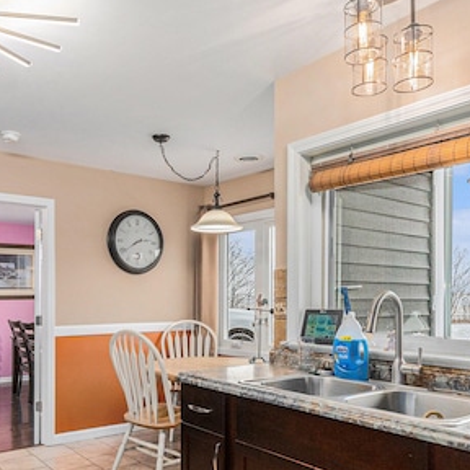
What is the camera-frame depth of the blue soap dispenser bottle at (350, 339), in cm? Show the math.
Edge pixels: (348, 287), (348, 380)
Real span across the line of sight ≈ 38.8 cm
Span in pixels = 380 − 287 = 93 px
Focal length ≈ 510 px
Distance from the camera = focal length × real span / span in pixels = 510 × 38.8 / 93 = 212.8 cm
